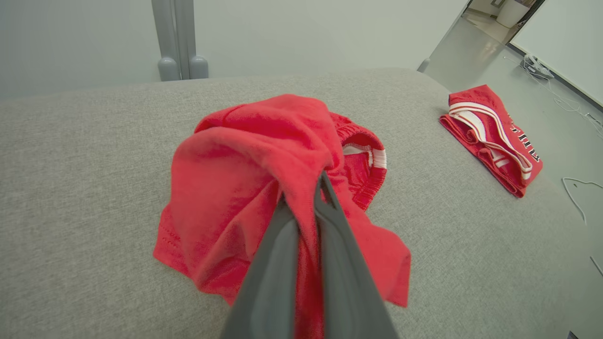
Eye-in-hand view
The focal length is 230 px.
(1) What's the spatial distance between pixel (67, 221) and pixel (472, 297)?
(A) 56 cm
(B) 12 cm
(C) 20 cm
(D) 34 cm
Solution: (D)
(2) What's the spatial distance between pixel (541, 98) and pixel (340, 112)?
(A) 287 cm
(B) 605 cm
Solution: (A)
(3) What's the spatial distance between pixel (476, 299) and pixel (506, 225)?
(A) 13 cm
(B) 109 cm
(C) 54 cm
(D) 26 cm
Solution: (A)
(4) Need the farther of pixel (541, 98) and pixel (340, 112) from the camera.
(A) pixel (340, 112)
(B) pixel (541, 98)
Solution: (B)
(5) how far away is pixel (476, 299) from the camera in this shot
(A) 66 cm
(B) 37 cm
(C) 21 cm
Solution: (C)
